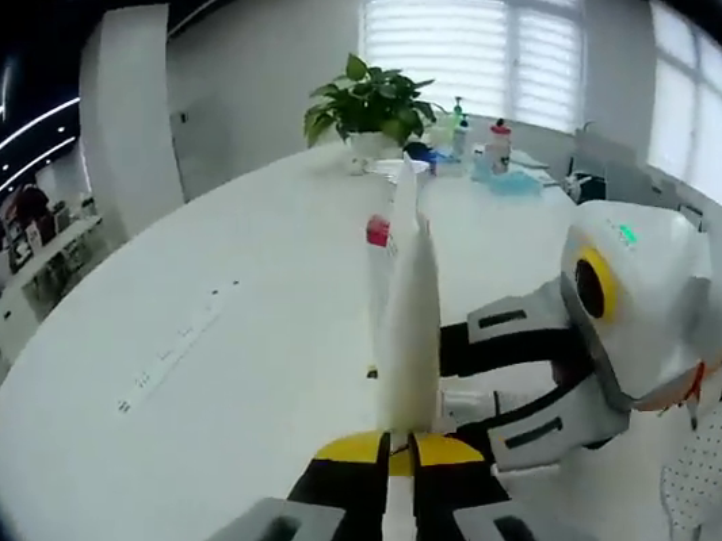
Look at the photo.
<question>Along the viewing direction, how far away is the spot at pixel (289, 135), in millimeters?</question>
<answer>2310 millimetres or so.</answer>
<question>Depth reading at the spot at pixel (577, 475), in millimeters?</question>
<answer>Around 125 millimetres.</answer>
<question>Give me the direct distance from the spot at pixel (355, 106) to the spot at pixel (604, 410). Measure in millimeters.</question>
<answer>That's roughly 846 millimetres.</answer>
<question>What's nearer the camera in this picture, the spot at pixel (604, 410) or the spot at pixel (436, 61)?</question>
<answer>It looks like the spot at pixel (604, 410) is nearer.</answer>
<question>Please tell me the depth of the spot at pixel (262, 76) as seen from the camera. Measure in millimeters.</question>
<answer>Estimated at 2059 millimetres.</answer>
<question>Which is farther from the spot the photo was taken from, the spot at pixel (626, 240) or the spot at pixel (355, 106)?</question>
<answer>The spot at pixel (355, 106), by depth.</answer>
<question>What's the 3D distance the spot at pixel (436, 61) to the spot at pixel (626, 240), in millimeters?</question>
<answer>Just about 2300 millimetres.</answer>
